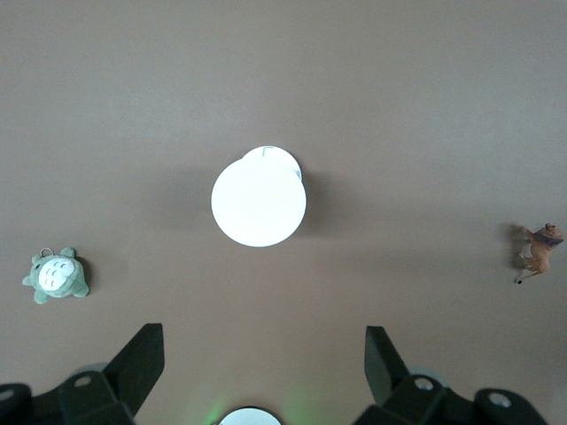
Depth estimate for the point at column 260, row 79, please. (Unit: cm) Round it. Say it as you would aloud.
Sixty-one centimetres.
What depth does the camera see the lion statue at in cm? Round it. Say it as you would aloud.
Sixty-one centimetres.
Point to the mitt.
Not in the image.
